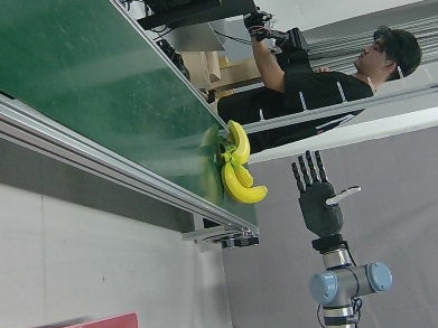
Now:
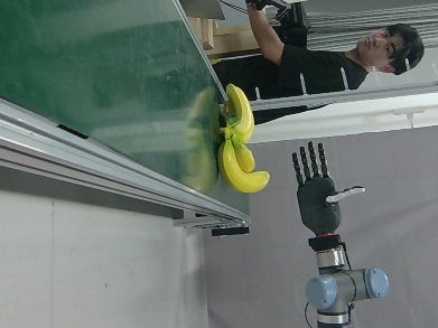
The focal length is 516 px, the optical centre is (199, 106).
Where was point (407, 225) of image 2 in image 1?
[417, 225]
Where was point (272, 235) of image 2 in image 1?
[287, 248]
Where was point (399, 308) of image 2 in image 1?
[418, 308]
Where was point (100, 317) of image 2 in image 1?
[101, 310]
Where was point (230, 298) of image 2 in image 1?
[251, 313]
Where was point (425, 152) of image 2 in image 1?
[427, 153]
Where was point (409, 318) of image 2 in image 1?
[429, 318]
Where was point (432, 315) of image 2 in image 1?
out of view
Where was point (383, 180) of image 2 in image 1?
[389, 184]
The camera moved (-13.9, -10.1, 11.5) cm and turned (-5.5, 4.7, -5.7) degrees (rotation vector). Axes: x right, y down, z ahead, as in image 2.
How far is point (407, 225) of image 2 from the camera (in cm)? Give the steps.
In image 1: (417, 225)
Lens distortion: small
With the camera's turn undone = (417, 225) rotated by (5.5, -4.7, 5.7) degrees = (355, 189)
Shift in x = 355 − 407 = -52 px
Pixels from centre = 355 − 199 = 156 px
Depth = (focal length × move right − pixels from centre × move ahead) ÷ shift = (516 × (-13.9) − 156 × 11.5) ÷ (-52) = (-7172.4 − 1794) ÷ (-52) = -8966.4 ÷ (-52) = 172.4 cm
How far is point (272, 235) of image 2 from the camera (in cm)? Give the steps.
In image 1: (287, 248)
Lens distortion: small
With the camera's turn undone = (287, 248) rotated by (5.5, -4.7, 5.7) degrees = (231, 201)
Shift in x = 231 − 272 = -41 px
Pixels from centre = 231 − 199 = 32 px
Depth = (focal length × move right − pixels from centre × move ahead) ÷ shift = (516 × (-13.9) − 32 × 11.5) ÷ (-41) = (-7172.4 − 368) ÷ (-41) = -7540.4 ÷ (-41) = 183.9 cm
